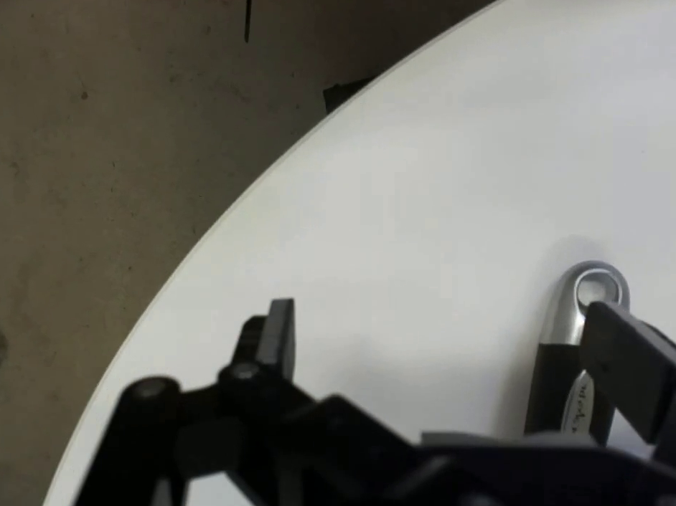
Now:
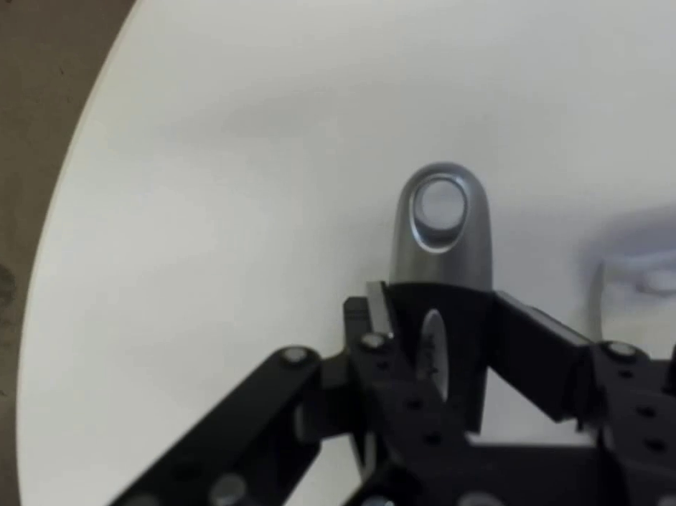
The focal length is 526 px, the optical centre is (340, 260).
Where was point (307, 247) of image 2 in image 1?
[365, 394]
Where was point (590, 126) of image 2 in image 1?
hidden
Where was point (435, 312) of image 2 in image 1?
moved
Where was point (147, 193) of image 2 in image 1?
[233, 321]
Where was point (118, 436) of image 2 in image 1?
out of view
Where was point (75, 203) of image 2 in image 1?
[166, 317]
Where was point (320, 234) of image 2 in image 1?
[379, 385]
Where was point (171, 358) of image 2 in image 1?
hidden
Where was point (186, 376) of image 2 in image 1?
[222, 495]
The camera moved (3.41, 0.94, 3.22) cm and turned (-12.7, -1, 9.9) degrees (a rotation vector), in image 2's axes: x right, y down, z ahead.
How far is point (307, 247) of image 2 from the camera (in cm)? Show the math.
Same point in image 1: (365, 394)
Lens distortion: small
Corrected for the turn = (365, 394) rotated by (12.7, 1, -9.9) degrees = (385, 268)
Shift in x = 385 - 307 = 78 px
Pixels from centre = 385 - 340 = 45 px
Depth = (focal length * move right - pixels from centre * move ahead) / shift = (526 * 3.41 - 45 * 3.22) / 78 = (1793.66 - 144.9) / 78 = 1648.76 / 78 = 21.1 cm
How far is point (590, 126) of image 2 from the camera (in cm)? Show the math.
Same point in image 1: hidden, so can't triangulate
Depth by eye ~ 17.7 cm
